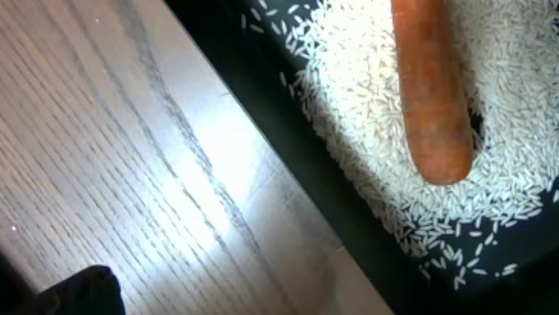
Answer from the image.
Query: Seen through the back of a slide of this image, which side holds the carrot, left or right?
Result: left
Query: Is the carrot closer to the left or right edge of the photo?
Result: right
